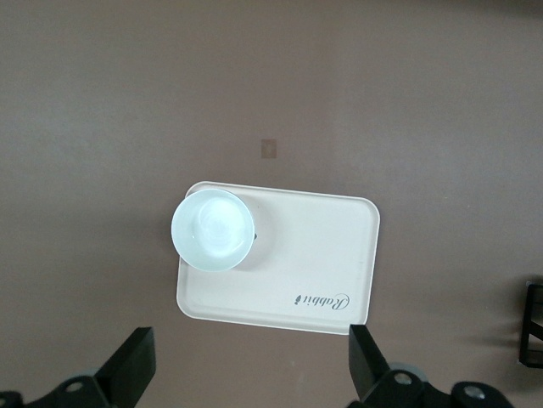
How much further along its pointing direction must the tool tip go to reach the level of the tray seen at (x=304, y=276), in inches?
14.0 inches.

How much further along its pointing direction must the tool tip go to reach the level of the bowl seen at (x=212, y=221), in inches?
13.5 inches.

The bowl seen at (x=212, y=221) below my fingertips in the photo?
No.

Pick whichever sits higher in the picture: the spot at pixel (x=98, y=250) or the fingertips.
The spot at pixel (x=98, y=250).

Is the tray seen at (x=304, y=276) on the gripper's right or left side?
Right.

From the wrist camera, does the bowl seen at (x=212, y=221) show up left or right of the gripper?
Left.

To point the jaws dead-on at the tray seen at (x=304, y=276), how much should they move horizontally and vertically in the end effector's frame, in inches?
Right: 2.3 inches; down: 3.1 inches.

